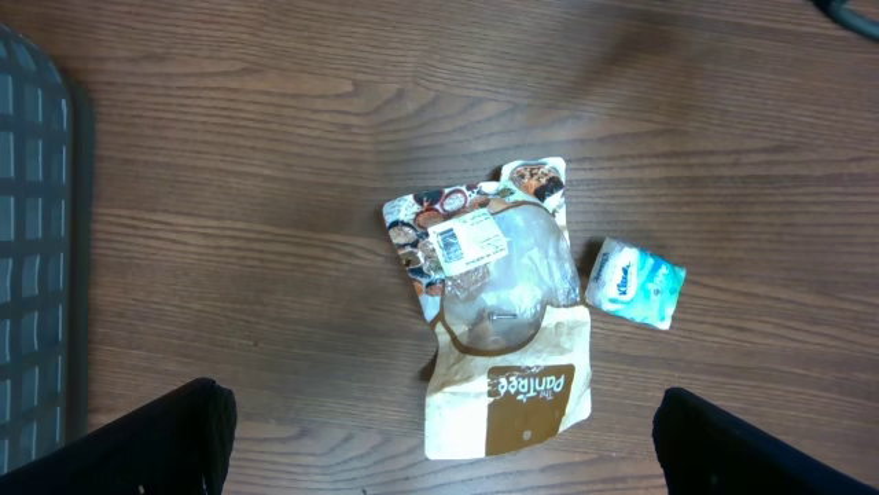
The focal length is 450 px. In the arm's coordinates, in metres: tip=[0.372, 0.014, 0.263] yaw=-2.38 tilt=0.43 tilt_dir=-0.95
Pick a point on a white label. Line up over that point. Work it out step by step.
White label: pixel (469, 239)
Spot straight below the gripper: (419, 283)
Error right in the image: about 0.034 m
Error up in the image: about 0.033 m
Image right, in the arm's axes = (cos(yaw), sin(yaw)) = (cos(-2.38), sin(-2.38)) = (-0.724, -0.690)
Image up, in the arm's axes = (-sin(yaw), cos(yaw)) = (0.690, -0.724)
Move = error right * image right + error up * image up = 0.034 * (-0.724, -0.690) + 0.033 * (0.690, -0.724) = (-0.002, -0.047) m
New position = tip + move = (0.372, 0.014) + (-0.002, -0.047) = (0.370, -0.033) m
Distance to move = sqrt((-0.002)^2 + (-0.047)^2) = 0.047 m
Lined up already (within 0.02 m)? 0.047 >= 0.02, so no
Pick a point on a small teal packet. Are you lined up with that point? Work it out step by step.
Small teal packet: pixel (636, 282)
Spot straight below the gripper: (419, 283)
Error right in the image: about 0.162 m
Error up in the image: about 0.002 m
Image right, in the arm's axes = (cos(yaw), sin(yaw)) = (cos(-2.38), sin(-2.38)) = (-0.724, -0.690)
Image up, in the arm's axes = (-sin(yaw), cos(yaw)) = (0.690, -0.724)
Move = error right * image right + error up * image up = 0.162 * (-0.724, -0.690) + 0.002 * (0.690, -0.724) = (-0.116, -0.113) m
New position = tip + move = (0.372, 0.014) + (-0.116, -0.113) = (0.256, -0.099) m
Distance to move = sqrt((-0.116)^2 + (-0.113)^2) = 0.162 m
Lined up (within 0.02 m)? 0.162 >= 0.02, so no
